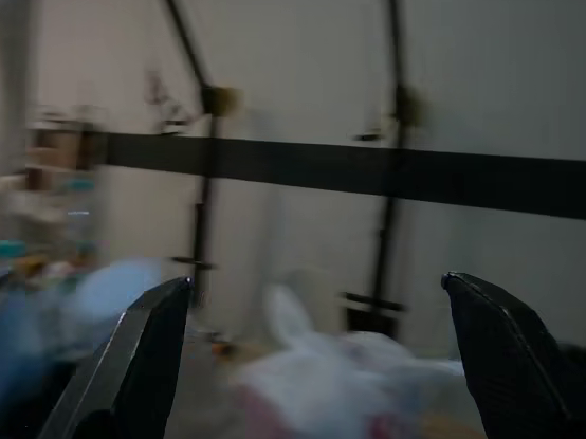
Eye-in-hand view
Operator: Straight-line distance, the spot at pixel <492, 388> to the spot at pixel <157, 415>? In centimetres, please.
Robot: Approximately 7 centimetres.
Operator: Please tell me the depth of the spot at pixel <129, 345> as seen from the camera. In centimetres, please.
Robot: Roughly 8 centimetres from the viewpoint.
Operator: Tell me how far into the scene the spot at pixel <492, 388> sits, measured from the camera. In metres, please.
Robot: Approximately 0.09 metres.
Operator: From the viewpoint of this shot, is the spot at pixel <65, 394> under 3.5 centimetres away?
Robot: No
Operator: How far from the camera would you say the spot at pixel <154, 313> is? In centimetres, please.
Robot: About 8 centimetres.
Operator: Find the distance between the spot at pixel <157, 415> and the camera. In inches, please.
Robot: It's roughly 3 inches from the lens.
